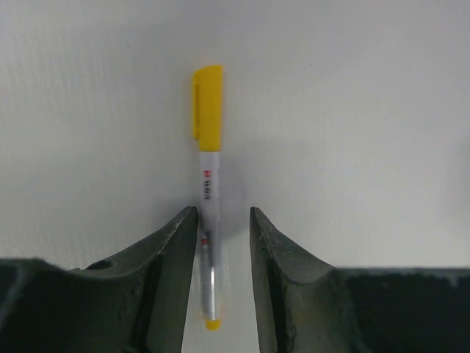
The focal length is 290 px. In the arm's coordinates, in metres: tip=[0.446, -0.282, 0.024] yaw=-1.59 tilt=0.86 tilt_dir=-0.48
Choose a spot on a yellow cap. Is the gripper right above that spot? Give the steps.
Yellow cap: pixel (208, 79)
Spot straight below the gripper: (227, 210)
Gap right in the picture ≈ -0.013 m
Gap up in the picture ≈ 0.068 m
Picture right, in the arm's axes = (cos(yaw), sin(yaw)) = (cos(-1.59), sin(-1.59)) = (-0.019, -1.000)
Picture up, in the arm's axes = (-sin(yaw), cos(yaw)) = (1.000, -0.019)
Move = gap right × picture right + gap up × picture up = -0.013 × (-0.019, -1.000) + 0.068 × (1.000, -0.019) = (0.068, 0.012) m
New position = tip + move = (0.446, -0.282) + (0.068, 0.012) = (0.514, -0.270) m
Length of the move = √(0.068² + 0.012²) = 0.069 m
Lined up (within 0.02 m)? 0.069 ≥ 0.02, so no
